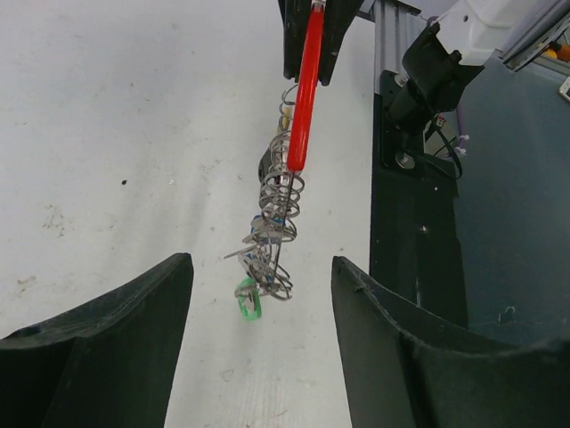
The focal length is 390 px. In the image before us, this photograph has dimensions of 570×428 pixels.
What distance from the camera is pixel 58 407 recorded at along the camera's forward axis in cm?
5.9

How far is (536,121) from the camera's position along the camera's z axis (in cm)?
72.1

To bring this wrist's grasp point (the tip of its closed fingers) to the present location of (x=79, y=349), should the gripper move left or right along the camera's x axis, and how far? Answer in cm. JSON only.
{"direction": "left", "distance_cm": 2.6}

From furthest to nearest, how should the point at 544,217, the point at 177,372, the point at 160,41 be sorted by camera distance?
the point at 544,217 > the point at 160,41 > the point at 177,372

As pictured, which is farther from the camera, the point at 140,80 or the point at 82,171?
the point at 140,80

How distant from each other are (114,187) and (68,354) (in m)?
0.39

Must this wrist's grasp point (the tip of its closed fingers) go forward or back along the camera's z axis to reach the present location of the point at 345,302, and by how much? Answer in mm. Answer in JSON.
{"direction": "back", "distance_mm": 31}

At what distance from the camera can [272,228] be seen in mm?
159

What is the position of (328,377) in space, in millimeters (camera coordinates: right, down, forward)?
(44, 169, 396)

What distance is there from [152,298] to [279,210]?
68mm

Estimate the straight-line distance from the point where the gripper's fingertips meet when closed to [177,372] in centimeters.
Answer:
26.0

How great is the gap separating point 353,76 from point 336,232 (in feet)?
0.94

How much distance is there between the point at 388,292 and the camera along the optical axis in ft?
0.34

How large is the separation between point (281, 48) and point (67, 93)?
31.6cm

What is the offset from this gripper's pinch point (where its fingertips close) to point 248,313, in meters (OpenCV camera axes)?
(-0.029, 0.085, 0.251)

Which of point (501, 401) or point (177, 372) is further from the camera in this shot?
point (177, 372)

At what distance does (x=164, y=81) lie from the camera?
50.4 centimetres

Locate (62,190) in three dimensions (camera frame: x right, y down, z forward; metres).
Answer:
(-0.235, -0.025, 0.398)

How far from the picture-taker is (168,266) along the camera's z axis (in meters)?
0.12

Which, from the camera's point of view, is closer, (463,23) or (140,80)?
(463,23)

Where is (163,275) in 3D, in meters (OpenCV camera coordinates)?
(-0.036, 0.018, 0.114)

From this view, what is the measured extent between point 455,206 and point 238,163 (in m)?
0.32

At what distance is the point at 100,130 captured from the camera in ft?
1.45

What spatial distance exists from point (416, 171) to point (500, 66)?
38.6 cm

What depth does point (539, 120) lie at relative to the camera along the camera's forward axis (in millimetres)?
725

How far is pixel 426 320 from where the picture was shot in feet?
0.28

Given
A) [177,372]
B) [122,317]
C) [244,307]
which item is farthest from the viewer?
[244,307]
